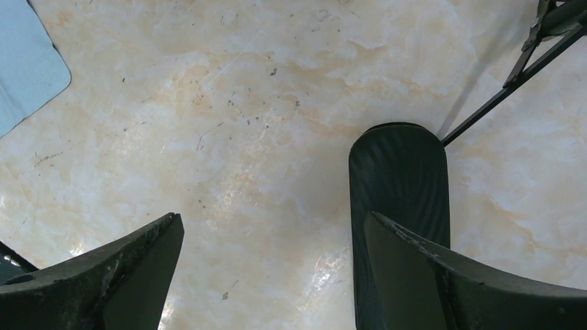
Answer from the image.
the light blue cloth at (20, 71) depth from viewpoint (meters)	0.27
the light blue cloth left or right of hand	left
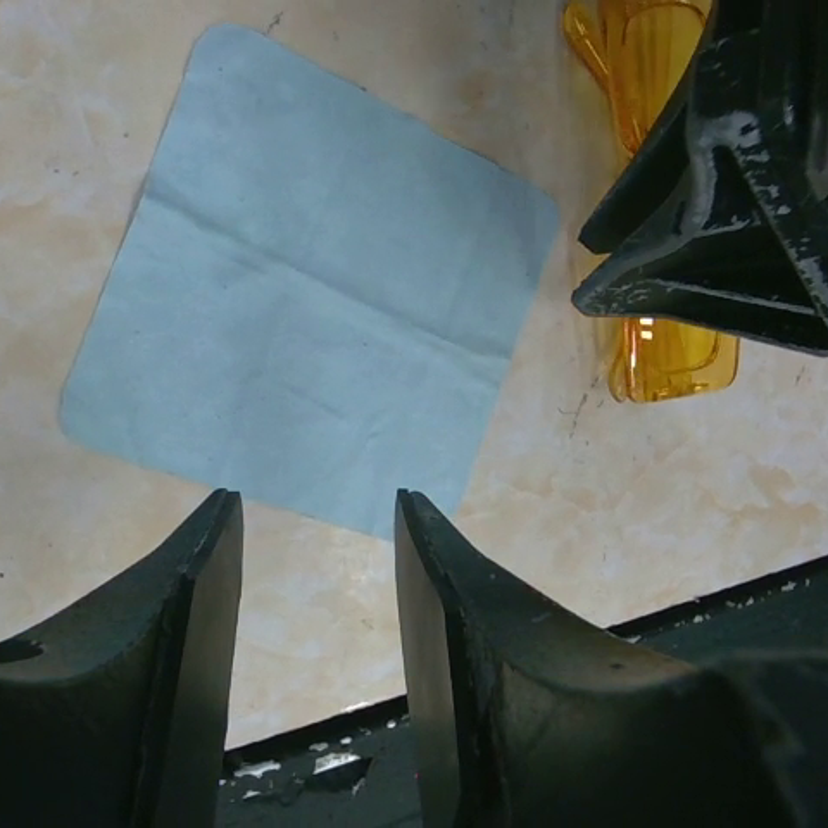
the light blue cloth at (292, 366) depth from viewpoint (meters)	0.24
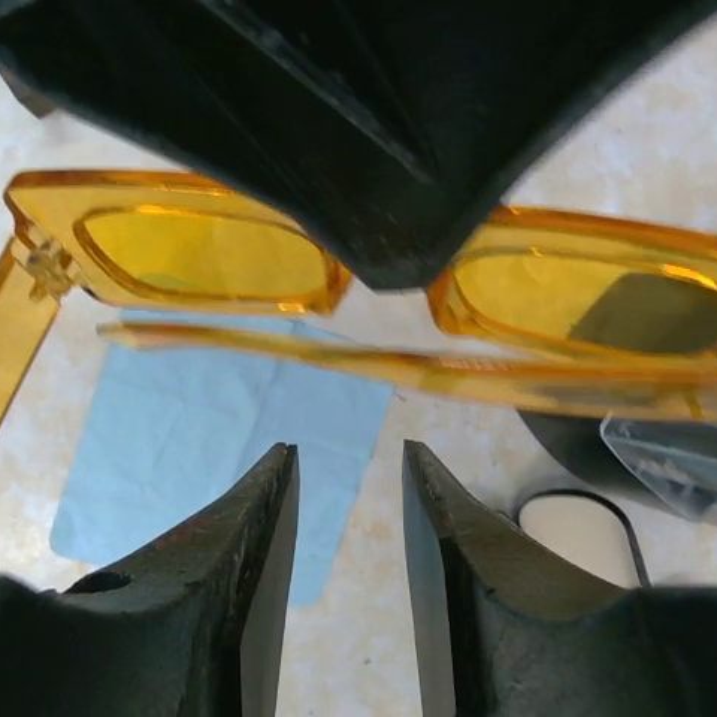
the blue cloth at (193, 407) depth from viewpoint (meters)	0.31
